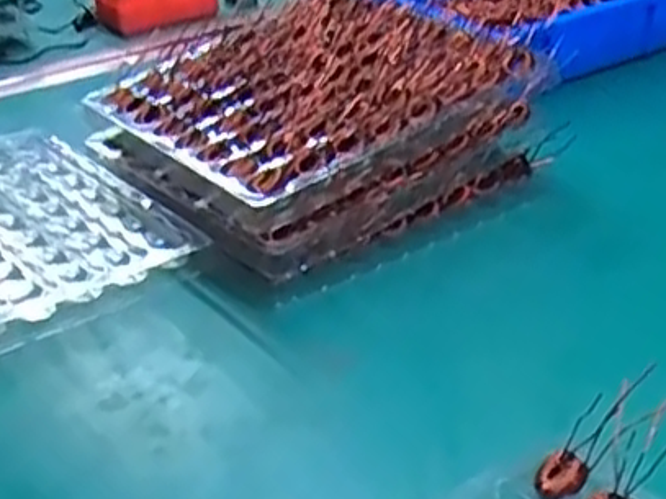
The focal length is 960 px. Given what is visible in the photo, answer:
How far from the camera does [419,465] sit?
525 mm

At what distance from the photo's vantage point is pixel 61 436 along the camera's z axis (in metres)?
0.549

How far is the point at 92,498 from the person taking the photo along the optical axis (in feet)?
1.662

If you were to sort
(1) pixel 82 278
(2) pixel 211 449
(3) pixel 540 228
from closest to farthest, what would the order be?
(2) pixel 211 449, (1) pixel 82 278, (3) pixel 540 228

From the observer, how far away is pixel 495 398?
579mm

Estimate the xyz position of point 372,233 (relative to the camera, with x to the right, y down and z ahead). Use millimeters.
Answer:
(29, -12, 713)

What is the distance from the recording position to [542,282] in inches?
26.58

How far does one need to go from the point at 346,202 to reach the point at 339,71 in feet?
0.483

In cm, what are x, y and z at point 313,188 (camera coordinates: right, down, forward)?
(-1.4, -4.2, 67.0)

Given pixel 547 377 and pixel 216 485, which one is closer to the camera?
pixel 216 485

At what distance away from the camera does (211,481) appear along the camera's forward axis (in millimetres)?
515

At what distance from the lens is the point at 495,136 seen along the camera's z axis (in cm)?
76.9

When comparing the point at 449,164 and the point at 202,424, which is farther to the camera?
the point at 449,164

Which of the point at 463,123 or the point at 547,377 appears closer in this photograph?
the point at 547,377

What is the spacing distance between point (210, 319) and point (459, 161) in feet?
0.778

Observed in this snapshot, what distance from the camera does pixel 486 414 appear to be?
566 millimetres

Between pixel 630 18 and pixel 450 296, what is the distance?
1.692 feet

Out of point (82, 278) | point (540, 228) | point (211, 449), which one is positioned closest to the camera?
point (211, 449)

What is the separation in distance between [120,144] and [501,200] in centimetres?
33.7

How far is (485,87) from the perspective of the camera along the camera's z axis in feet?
2.431

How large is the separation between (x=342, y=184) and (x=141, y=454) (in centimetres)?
24.5

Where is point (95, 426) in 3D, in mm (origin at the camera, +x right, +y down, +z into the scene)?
(-137, 102, 558)

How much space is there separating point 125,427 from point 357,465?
138mm
